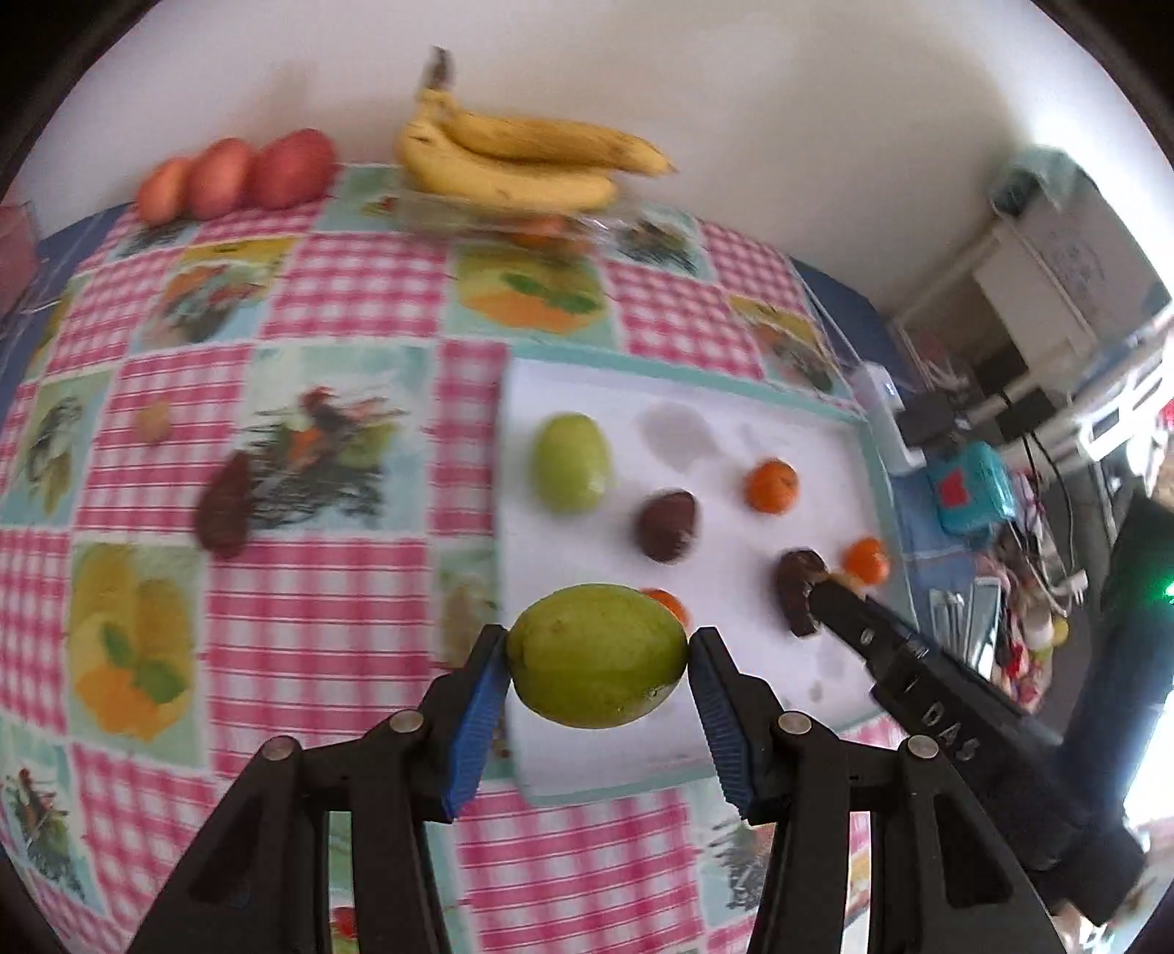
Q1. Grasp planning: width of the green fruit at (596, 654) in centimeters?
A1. It measures about 4.5 cm.

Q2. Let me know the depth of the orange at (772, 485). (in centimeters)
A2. Around 26.4 cm.

